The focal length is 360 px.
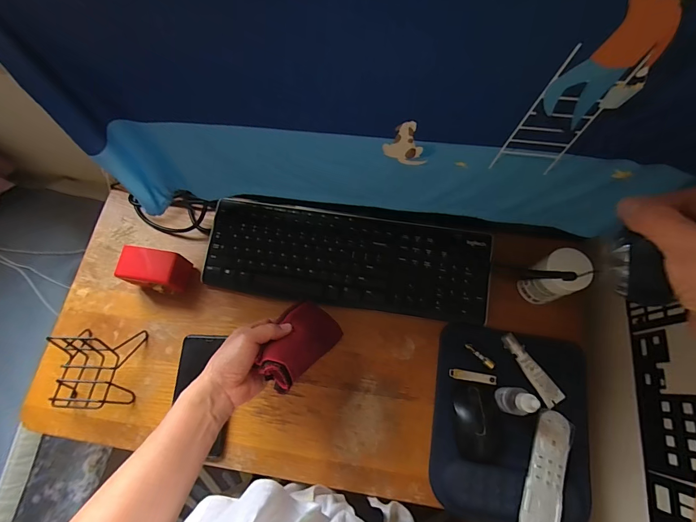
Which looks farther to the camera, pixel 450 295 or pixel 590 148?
pixel 450 295

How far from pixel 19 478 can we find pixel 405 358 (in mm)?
831

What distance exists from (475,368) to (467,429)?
8.1 cm

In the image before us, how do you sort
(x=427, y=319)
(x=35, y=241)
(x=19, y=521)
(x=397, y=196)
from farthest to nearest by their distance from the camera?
1. (x=35, y=241)
2. (x=19, y=521)
3. (x=427, y=319)
4. (x=397, y=196)

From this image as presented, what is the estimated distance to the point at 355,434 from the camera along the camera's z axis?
497 millimetres

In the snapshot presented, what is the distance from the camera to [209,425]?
0.377 meters

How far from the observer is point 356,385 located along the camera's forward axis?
517 mm

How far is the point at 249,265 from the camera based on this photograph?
55.4cm

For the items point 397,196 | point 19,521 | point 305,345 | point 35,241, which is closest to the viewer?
point 305,345

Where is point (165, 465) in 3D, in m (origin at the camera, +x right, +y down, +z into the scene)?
(-0.175, 0.196, 0.345)

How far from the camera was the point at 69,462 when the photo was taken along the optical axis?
31.95 inches

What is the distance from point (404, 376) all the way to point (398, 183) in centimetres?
27.3

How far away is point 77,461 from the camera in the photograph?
2.703 feet

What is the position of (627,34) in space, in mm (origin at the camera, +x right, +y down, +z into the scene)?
(172, -139, 221)

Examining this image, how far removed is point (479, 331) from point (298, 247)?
0.296 meters

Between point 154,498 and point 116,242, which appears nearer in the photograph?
point 154,498

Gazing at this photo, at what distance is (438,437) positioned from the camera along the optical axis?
1.593ft

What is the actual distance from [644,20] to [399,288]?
387mm

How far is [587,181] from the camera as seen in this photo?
0.360 m

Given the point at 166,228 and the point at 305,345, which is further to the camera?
the point at 166,228

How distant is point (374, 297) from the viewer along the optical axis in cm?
53.9

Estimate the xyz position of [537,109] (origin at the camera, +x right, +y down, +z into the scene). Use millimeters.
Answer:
(151, -121, 286)

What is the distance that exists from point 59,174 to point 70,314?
64.8 cm
